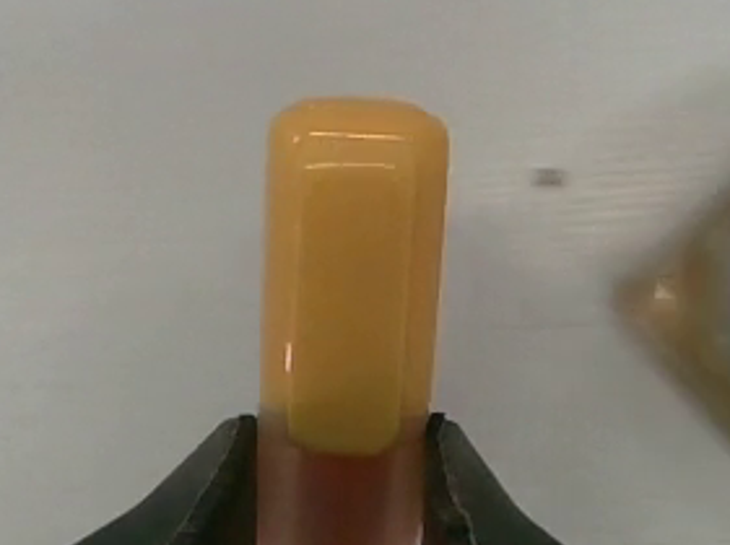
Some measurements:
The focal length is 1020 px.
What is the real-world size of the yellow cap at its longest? Approximately 46 mm
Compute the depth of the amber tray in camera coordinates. Approximately 255 mm
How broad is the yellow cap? Approximately 23 mm
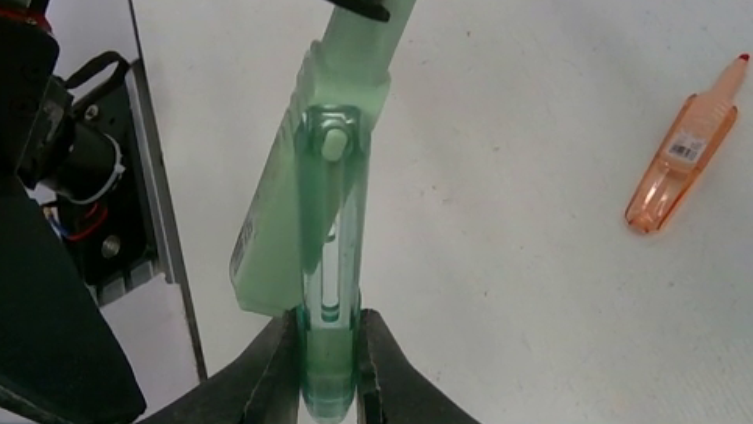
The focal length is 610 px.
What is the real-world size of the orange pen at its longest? Approximately 119 mm
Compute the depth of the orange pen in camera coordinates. Approximately 328 mm
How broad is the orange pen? Approximately 26 mm
